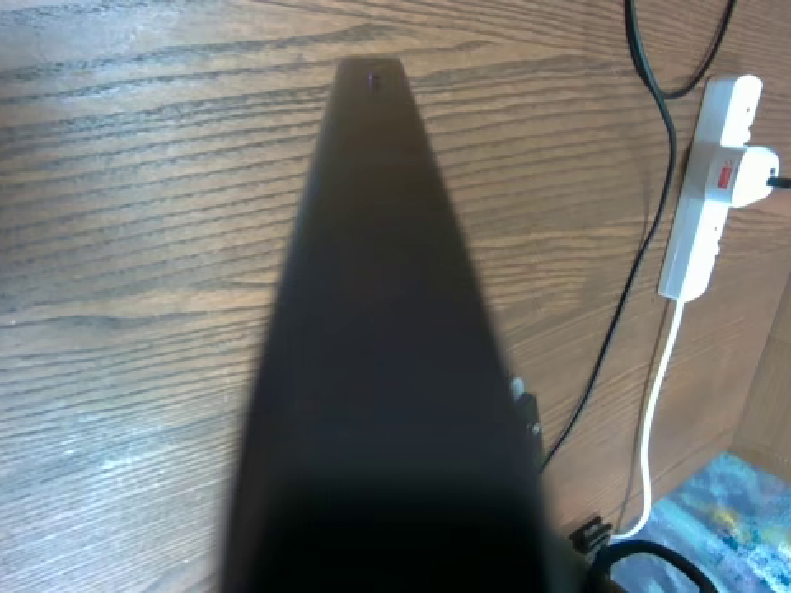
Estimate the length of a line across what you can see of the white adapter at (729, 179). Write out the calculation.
Physical size ~ 20.4 cm
Opposite edges: (701, 294), (755, 76)
Size in pixels = sqrt((755 - 701)**2 + (294 - 76)**2) = 225 px
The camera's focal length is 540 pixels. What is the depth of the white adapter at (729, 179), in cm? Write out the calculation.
Distance = focal length * physical size / size in pixels = 540 * 20.4 / 225 = 49.0 cm
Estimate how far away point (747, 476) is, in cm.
86.0
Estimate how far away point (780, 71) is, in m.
0.544
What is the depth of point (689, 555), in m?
0.944
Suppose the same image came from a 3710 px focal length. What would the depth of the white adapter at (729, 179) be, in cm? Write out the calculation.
Distance = focal length * physical size / size in pixels = 3710 * 20.4 / 225 = 336.4 cm
